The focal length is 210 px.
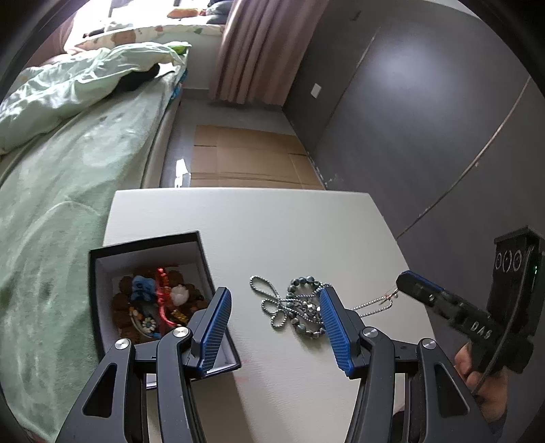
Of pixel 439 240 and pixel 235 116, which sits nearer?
pixel 439 240

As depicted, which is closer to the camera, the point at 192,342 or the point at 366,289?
the point at 192,342

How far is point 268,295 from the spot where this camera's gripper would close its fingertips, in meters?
0.088

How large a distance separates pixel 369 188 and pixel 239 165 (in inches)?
24.16

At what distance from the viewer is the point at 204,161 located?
92.6 cm

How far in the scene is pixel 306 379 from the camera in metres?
0.174

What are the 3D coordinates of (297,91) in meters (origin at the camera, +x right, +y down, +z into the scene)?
(0.167, -1.057, 1.250)

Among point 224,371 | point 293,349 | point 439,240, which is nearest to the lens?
point 224,371

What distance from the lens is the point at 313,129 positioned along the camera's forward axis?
1.132m

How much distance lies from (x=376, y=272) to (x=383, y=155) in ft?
2.041

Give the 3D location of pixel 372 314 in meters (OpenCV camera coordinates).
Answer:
(0.127, 0.100, 0.236)

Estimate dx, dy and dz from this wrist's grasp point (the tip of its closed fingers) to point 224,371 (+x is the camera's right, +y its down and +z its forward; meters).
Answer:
(-0.032, 0.055, -0.015)

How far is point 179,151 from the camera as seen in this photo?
36.25 inches

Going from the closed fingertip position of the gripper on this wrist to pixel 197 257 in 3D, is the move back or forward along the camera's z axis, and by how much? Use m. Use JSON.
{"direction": "forward", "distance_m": 0.042}

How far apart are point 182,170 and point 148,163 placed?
0.399 meters

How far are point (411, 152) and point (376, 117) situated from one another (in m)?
0.239

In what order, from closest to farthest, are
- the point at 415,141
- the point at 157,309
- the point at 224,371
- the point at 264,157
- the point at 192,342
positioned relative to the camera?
the point at 192,342
the point at 224,371
the point at 157,309
the point at 415,141
the point at 264,157

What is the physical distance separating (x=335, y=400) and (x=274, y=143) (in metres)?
1.257

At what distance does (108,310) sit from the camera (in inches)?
5.11

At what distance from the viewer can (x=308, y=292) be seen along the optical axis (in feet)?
0.755

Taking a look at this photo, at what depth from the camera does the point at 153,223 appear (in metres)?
0.215

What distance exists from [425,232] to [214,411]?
2.323ft

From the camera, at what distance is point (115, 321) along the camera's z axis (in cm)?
13.4

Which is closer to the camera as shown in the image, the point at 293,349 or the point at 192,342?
the point at 192,342

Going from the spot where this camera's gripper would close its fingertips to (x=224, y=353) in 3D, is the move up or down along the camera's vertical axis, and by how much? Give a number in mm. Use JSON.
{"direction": "down", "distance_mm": 70}

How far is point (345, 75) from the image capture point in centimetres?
80.0

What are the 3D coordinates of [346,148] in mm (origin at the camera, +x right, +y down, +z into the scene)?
(342, -418, 883)
